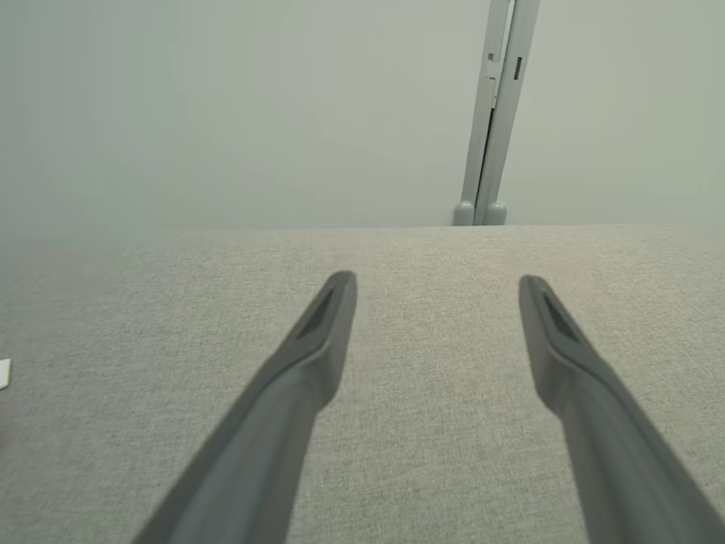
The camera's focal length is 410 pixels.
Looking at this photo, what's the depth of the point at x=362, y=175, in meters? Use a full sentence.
Measured from the camera, the point at x=362, y=175 is 0.729 m away.

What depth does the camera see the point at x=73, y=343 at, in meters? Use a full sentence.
The point at x=73, y=343 appears at a camera distance of 0.270 m.

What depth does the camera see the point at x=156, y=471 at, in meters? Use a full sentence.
The depth of the point at x=156, y=471 is 0.200 m.

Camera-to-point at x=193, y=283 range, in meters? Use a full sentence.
From the lens, the point at x=193, y=283 is about 0.321 m away.

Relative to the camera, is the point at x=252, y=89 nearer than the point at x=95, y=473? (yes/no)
No.

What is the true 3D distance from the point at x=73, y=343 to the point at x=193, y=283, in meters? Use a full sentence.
The direct distance between the point at x=73, y=343 and the point at x=193, y=283 works out to 0.080 m.

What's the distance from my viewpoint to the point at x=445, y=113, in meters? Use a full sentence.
Seen from the camera, the point at x=445, y=113 lies at a depth of 0.677 m.

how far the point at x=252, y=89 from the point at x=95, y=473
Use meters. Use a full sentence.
Between the point at x=252, y=89 and the point at x=95, y=473, the distance is 0.575 m.

